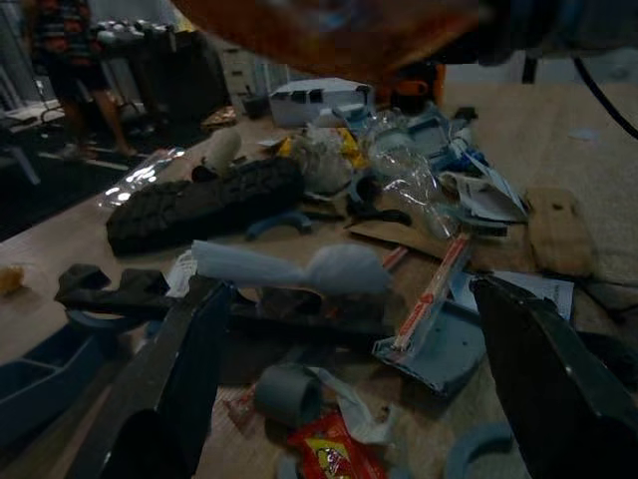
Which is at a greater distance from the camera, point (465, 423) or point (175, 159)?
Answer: point (175, 159)
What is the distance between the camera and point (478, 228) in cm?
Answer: approximately 36.5 cm
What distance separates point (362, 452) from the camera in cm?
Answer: approximately 21.2 cm
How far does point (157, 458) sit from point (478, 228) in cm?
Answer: approximately 34.3 cm
